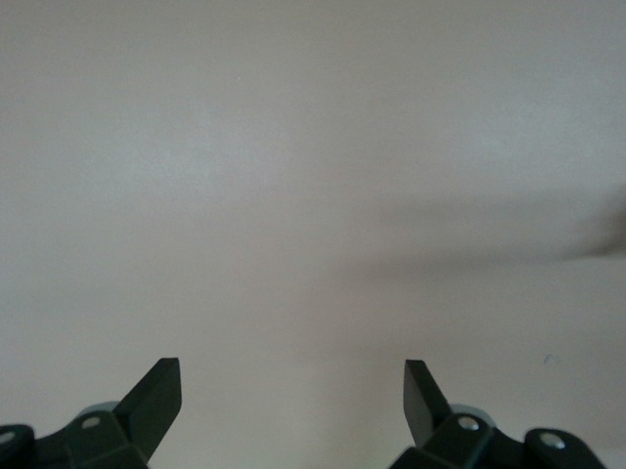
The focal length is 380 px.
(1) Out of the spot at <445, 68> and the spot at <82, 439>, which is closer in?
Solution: the spot at <82, 439>
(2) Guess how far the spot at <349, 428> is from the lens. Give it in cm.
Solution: 66.5 centimetres
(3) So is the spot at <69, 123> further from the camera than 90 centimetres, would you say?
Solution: no
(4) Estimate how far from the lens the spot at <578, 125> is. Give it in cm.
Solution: 57.4 centimetres
